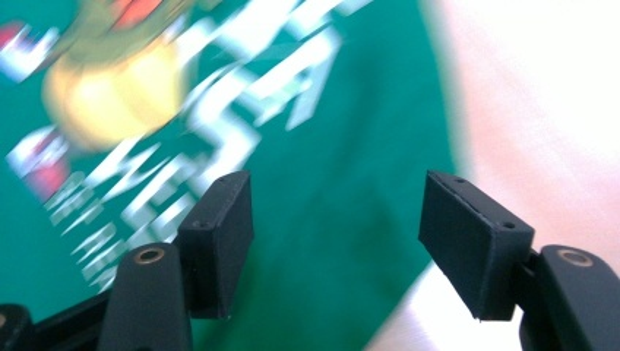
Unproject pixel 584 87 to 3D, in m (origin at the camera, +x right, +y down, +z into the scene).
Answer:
(0.139, -0.045, 0.160)

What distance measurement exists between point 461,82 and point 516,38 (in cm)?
4.2

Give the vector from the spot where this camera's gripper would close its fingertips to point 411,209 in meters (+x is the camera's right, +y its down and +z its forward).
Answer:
(0.040, 0.010, 0.038)

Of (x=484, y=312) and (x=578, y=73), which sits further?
(x=578, y=73)

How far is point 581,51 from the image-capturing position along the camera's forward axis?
16.6cm

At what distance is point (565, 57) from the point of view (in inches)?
6.51

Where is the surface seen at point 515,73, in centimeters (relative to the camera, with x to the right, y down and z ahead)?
(10.6, -5.2, 16.3)

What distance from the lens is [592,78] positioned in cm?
16.1

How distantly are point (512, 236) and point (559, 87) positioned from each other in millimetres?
137

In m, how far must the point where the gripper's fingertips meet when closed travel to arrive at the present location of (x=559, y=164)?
0.115

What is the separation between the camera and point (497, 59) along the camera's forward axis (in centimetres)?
16.6

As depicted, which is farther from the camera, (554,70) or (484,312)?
(554,70)

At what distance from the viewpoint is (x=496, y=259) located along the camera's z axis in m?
0.069

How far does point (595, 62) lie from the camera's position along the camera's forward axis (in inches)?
6.48

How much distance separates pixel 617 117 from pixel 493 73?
6.1 centimetres

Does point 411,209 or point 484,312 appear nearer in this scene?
point 484,312

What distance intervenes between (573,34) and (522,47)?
1.20 inches

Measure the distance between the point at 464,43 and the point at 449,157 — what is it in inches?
2.58

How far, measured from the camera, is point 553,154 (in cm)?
15.0

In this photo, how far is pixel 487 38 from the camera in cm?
17.0

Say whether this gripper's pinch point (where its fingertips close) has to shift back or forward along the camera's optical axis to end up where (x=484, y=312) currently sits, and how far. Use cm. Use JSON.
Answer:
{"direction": "back", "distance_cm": 4.0}

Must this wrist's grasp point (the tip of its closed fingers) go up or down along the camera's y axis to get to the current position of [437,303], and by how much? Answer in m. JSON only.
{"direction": "down", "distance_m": 0.050}

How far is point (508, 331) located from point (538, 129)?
0.095 meters

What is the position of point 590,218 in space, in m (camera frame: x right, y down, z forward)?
(0.126, 0.020, 0.142)

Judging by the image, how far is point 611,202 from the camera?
143 mm
